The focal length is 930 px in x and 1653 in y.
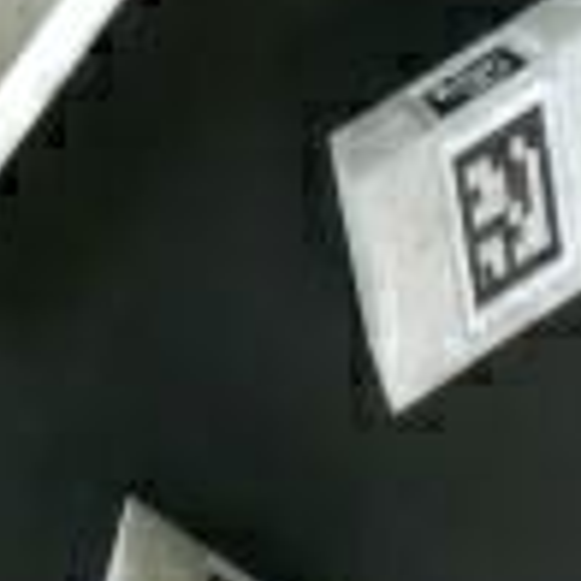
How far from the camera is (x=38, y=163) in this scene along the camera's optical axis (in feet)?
0.70

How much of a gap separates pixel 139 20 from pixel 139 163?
18 millimetres

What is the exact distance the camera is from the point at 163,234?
0.713 ft

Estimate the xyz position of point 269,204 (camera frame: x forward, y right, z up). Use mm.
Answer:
(219, -5, 11)

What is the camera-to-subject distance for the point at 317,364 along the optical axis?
0.740 ft

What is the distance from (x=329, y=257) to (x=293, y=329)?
0.01 metres

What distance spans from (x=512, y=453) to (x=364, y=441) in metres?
0.04

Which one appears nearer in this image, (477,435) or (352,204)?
(352,204)

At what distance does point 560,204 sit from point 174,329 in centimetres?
8.9

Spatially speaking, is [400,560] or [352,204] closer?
[352,204]

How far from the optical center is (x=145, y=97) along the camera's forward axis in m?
0.21

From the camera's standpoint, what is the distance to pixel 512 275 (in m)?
0.20

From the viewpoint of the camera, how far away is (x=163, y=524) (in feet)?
0.74

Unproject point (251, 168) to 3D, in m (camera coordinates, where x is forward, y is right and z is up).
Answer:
(0.217, -0.009, 0.016)

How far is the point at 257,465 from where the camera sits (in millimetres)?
228

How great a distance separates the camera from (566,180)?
7.62 inches

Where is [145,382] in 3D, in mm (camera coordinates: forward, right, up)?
(222, -34, -12)

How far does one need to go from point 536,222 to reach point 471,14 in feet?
0.12

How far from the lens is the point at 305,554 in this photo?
233 millimetres

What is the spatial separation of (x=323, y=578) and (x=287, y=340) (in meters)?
0.04
